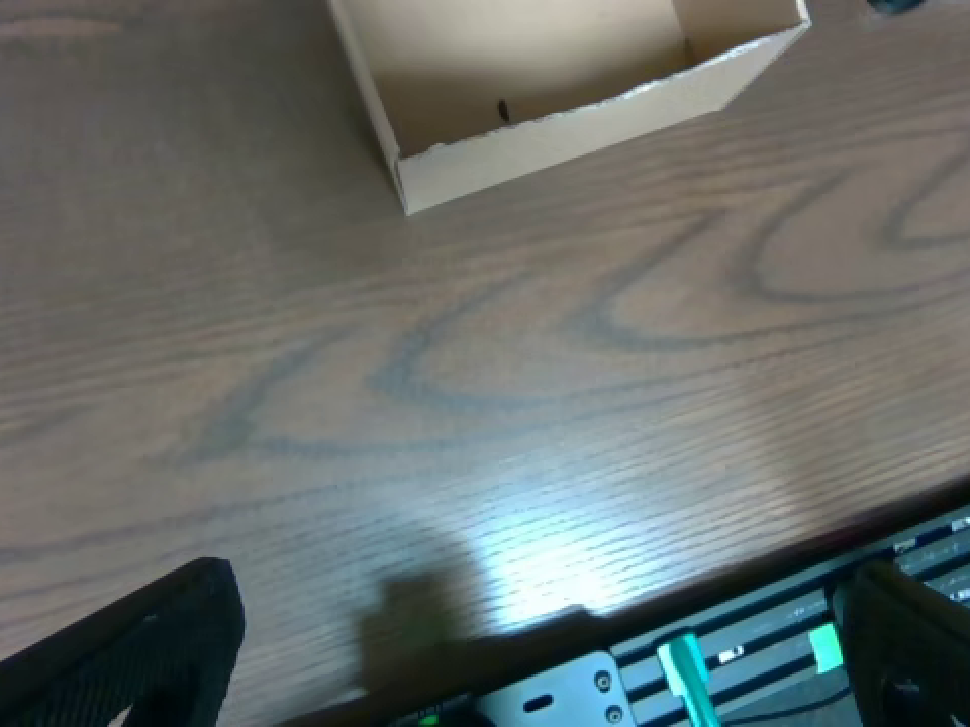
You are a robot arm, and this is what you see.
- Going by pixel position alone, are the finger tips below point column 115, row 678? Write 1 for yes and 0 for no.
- 0.
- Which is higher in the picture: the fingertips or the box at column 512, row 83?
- The box at column 512, row 83.
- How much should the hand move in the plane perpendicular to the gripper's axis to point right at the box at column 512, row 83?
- Left 1.3 cm, up 5.3 cm.
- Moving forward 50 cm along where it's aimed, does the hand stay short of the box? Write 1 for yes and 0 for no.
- 0
